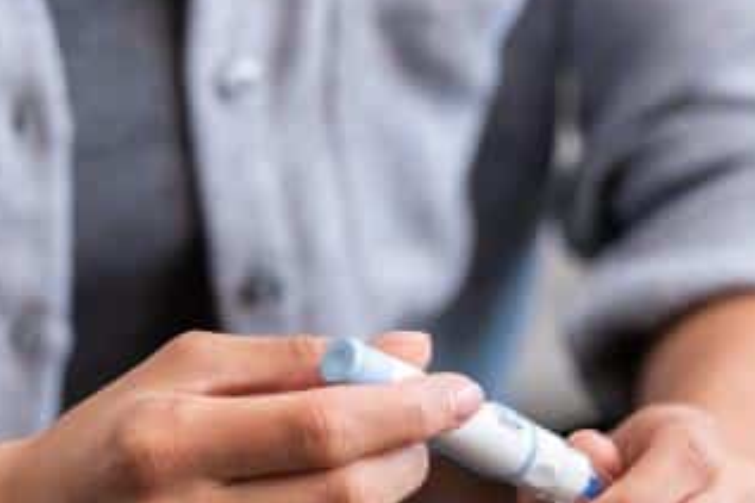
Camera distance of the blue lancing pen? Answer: 39.1 inches
